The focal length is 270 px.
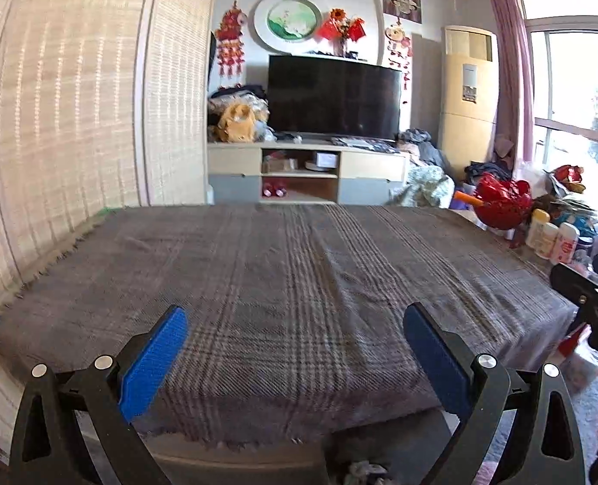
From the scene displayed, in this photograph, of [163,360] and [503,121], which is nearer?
[163,360]

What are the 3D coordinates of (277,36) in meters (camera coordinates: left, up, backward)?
(0.169, 1.616, -1.624)

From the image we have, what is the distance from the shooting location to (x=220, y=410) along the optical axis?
0.685 ft

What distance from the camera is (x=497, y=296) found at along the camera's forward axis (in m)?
0.328

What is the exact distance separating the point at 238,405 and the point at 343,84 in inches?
81.53

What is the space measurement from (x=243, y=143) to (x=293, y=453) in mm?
1561

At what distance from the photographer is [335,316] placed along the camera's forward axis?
302 millimetres

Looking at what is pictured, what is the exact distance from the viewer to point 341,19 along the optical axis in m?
1.542

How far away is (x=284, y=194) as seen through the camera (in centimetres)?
178.1

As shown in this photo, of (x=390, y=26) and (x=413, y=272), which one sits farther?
(x=390, y=26)

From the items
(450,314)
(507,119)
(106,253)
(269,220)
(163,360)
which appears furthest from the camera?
(507,119)

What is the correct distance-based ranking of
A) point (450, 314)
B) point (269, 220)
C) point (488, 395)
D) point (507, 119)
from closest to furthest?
point (488, 395) < point (450, 314) < point (269, 220) < point (507, 119)

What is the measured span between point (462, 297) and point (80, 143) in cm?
90.2

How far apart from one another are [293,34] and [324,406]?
2286mm

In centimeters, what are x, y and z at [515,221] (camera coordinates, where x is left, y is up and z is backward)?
(-60.3, 5.2, -55.8)

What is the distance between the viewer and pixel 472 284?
362 millimetres

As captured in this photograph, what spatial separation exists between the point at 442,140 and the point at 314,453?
217.4cm

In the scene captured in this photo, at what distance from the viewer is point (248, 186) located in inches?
64.31

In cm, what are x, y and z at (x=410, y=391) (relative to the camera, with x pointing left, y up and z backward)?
(-11.9, -16.0, -23.3)

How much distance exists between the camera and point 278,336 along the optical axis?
0.269m

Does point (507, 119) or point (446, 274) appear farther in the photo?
point (507, 119)

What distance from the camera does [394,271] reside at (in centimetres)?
39.8

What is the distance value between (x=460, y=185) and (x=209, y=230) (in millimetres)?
1820
